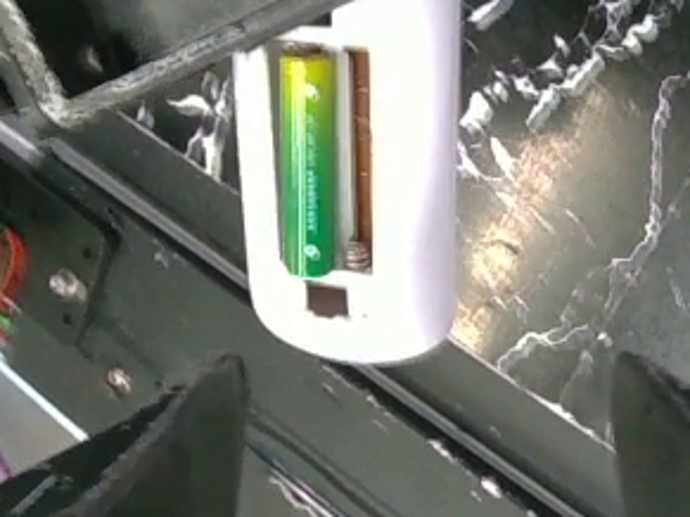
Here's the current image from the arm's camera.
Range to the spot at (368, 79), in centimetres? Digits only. 17
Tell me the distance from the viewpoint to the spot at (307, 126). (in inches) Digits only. 7
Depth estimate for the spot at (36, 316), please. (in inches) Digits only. 20
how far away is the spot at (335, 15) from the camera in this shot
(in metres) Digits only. 0.17
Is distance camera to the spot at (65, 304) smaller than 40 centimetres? no
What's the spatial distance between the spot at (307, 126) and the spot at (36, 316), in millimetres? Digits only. 371
